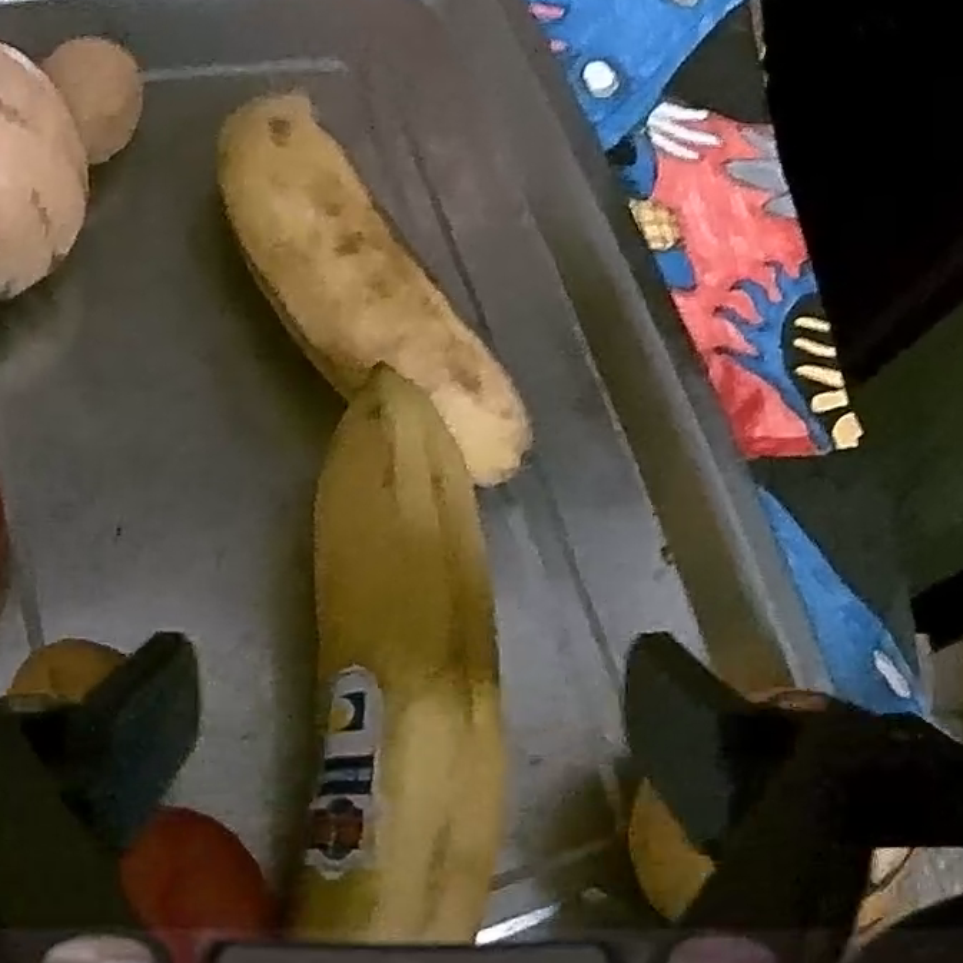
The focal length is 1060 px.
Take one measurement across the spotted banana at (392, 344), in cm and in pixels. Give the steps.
True size ≈ 9.4 cm
Opposite edges: (227, 117), (493, 484)
Size in the image = √((493 − 227)² + (484 − 117)²) = 453 px
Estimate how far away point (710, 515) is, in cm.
22.1
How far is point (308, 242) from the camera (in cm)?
20.0
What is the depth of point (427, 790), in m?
0.151
